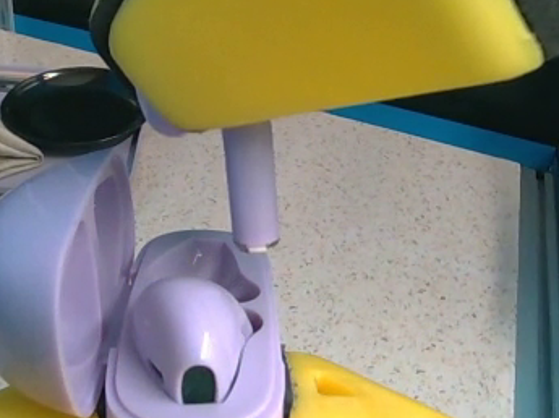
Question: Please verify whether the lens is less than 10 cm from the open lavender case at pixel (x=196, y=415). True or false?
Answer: True

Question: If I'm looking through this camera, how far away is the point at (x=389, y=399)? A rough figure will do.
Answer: 8 cm

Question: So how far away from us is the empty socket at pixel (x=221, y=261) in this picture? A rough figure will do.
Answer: 9 cm

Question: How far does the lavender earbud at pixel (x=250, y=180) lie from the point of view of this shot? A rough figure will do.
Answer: 8 cm

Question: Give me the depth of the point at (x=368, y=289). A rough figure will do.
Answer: 49 cm

